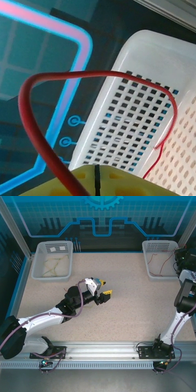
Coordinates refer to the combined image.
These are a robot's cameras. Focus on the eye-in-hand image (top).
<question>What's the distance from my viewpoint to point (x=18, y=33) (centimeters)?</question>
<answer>22.5 centimeters.</answer>
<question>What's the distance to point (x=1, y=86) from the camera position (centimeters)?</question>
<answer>24.5 centimeters.</answer>
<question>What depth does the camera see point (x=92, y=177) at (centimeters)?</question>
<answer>7.8 centimeters.</answer>
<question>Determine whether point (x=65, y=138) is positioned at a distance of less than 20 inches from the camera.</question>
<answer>Yes.</answer>
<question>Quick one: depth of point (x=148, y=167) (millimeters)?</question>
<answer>315 millimeters.</answer>
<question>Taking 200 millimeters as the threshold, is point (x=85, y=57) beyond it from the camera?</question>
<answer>Yes.</answer>
